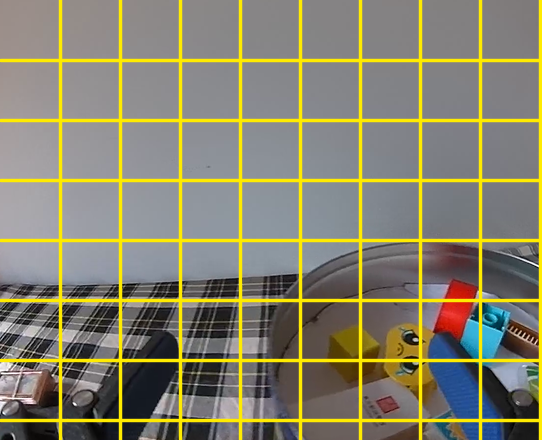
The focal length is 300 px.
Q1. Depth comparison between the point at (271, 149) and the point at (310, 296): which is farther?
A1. That would be the point at (271, 149).

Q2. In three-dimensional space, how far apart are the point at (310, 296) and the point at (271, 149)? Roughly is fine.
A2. Close to 17 centimeters.

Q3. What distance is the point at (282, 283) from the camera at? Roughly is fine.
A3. The point at (282, 283) sits about 35 centimeters away.

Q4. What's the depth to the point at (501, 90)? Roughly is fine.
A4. Looks like 28 centimeters.

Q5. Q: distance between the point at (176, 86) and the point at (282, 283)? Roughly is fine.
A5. That's roughly 26 centimeters.

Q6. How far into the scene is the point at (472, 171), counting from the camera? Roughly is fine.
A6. About 32 centimeters.

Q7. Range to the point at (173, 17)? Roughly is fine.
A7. 27 centimeters.

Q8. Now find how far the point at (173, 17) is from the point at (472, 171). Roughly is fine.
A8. They're about 41 centimeters apart.

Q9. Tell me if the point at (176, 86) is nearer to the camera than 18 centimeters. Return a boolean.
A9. False

